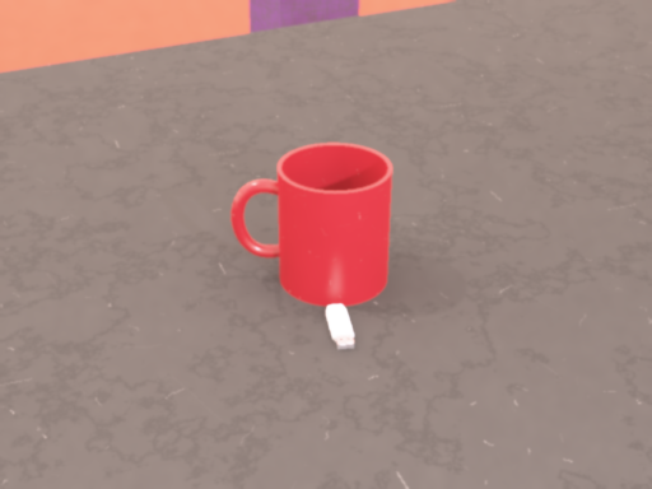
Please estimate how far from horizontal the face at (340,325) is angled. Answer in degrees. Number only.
0
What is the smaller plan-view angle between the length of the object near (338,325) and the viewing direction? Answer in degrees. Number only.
9
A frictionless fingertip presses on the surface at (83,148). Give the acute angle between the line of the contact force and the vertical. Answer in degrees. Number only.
0
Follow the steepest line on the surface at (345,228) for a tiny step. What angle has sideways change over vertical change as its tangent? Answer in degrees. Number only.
0
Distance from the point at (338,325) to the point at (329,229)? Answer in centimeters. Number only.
7.0
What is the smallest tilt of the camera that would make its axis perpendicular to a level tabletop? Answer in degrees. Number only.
60
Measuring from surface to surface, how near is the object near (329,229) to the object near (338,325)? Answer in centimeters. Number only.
0.7
